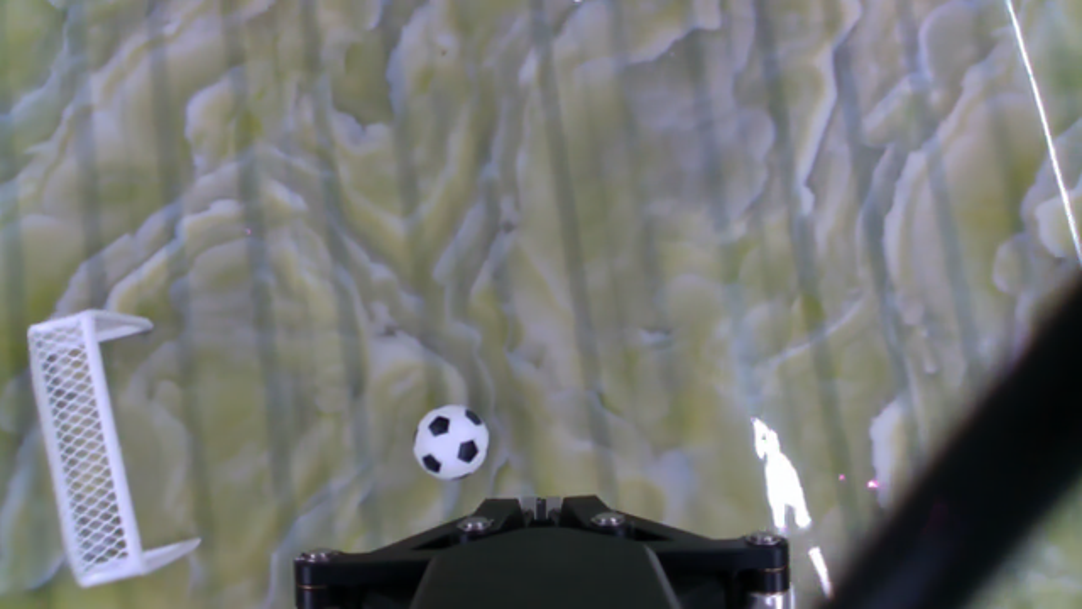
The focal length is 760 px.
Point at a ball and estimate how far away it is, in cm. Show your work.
Location: (452, 432)
Edge pixels: (451, 405), (451, 479)
Span in pixels = 479 − 405 = 74 px
Real span ≈ 3.4 cm
Distance = focal length × real span / span in pixels = 760 × 3.4 / 74 = 34.9 cm
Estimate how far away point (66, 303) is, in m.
0.38
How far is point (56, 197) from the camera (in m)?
0.39
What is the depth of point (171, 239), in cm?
38.9
